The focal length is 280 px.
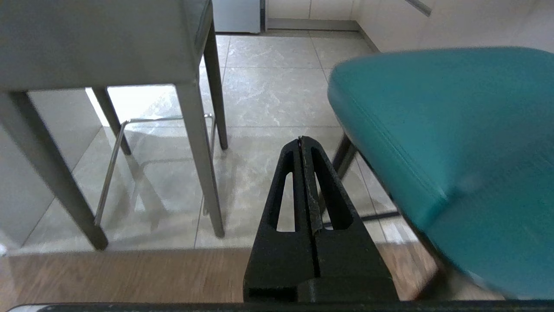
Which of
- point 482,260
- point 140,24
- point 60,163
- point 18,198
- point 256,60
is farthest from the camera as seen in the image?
point 256,60

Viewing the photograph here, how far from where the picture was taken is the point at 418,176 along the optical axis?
25.6cm

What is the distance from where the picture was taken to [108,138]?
3.745 ft

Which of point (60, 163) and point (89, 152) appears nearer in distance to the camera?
point (60, 163)

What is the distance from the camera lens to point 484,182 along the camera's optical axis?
203mm

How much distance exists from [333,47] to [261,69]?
0.590 metres

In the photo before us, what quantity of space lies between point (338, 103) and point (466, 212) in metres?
0.222

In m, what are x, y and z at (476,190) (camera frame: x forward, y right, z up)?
(0.206, 0.150, -0.026)

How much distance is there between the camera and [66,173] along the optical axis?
620 millimetres

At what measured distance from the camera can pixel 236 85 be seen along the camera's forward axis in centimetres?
148.6

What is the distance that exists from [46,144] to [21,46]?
0.222m

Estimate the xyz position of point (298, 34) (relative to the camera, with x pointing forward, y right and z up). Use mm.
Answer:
(2027, 151, 892)

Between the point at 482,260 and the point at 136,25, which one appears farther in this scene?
the point at 136,25

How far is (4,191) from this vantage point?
2.401ft

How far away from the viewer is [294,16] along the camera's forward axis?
2026mm

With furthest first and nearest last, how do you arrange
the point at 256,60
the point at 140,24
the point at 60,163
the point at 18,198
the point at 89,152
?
the point at 256,60, the point at 89,152, the point at 18,198, the point at 60,163, the point at 140,24

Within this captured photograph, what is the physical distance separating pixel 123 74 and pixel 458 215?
503mm

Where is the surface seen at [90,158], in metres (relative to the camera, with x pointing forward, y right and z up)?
(1.051, -0.714, -0.006)

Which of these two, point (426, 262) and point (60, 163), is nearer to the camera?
point (60, 163)

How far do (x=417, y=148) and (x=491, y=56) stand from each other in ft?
0.917

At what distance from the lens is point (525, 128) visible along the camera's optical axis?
27.7 centimetres

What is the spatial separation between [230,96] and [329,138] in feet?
1.816

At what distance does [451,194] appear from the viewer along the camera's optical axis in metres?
0.230
